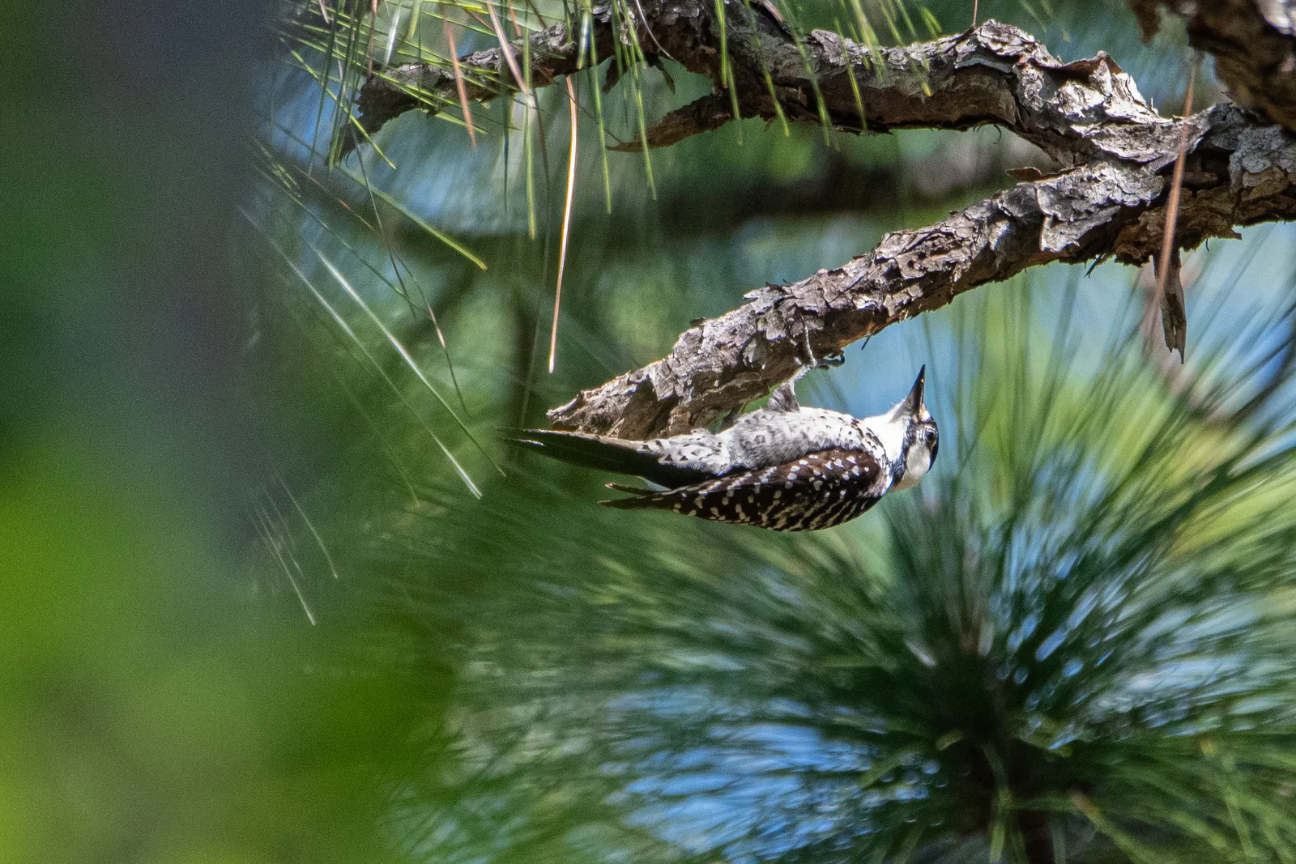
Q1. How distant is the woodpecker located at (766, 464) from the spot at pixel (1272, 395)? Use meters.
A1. 0.24 meters

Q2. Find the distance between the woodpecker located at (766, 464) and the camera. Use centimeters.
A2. 68 centimeters

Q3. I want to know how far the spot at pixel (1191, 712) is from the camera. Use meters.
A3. 0.52 meters

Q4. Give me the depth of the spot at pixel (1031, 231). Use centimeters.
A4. 49 centimeters

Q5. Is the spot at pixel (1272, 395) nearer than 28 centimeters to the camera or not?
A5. no

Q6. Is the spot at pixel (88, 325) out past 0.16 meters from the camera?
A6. yes

